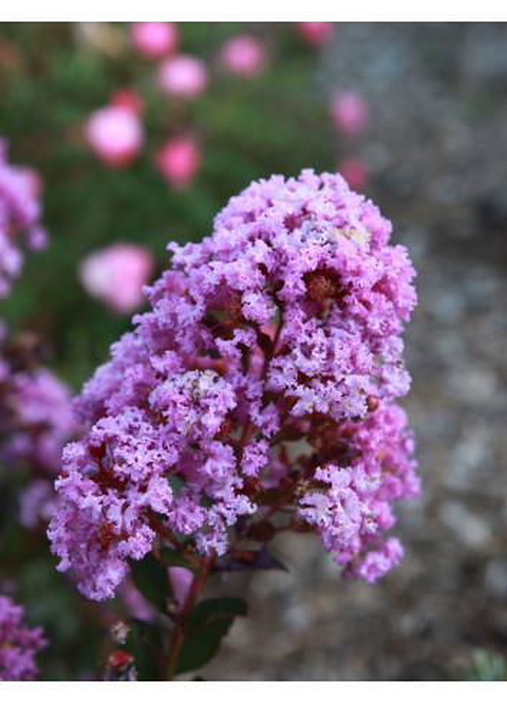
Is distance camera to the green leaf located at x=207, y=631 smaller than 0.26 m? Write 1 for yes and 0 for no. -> 0
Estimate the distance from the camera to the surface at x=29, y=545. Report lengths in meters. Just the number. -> 0.594
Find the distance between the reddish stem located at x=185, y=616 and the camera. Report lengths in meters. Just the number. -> 0.478
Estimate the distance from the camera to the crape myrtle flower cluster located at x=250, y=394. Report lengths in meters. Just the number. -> 0.428
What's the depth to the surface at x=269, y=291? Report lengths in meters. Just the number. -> 0.429
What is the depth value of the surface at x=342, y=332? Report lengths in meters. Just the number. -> 0.423
